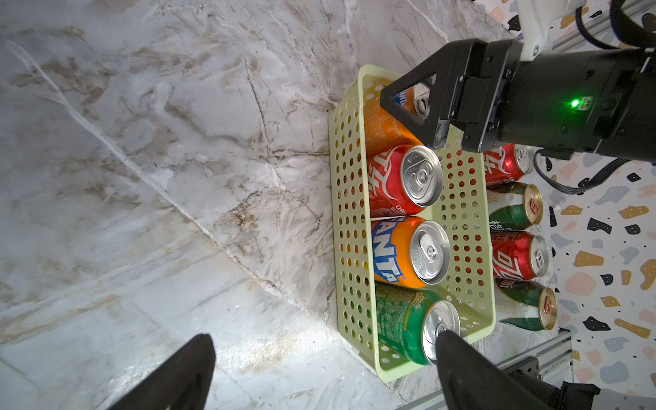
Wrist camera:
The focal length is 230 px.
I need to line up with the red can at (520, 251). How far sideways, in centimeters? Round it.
27 centimeters to the right.
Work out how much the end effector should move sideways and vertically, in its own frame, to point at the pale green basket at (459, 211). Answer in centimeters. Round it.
20 centimeters to the right; 7 centimeters down.
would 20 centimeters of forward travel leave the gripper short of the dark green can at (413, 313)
No.
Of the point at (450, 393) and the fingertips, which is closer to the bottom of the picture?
The point at (450, 393).
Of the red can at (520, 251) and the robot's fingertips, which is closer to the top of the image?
The red can at (520, 251).
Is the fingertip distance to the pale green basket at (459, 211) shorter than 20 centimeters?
No.
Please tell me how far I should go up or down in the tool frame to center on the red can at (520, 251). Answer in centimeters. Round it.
10 centimeters down.
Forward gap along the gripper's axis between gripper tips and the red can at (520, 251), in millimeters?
196 millimeters.
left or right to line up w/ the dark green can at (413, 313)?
Right.
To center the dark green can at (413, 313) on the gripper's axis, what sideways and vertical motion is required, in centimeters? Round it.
8 centimeters to the right; 8 centimeters down.
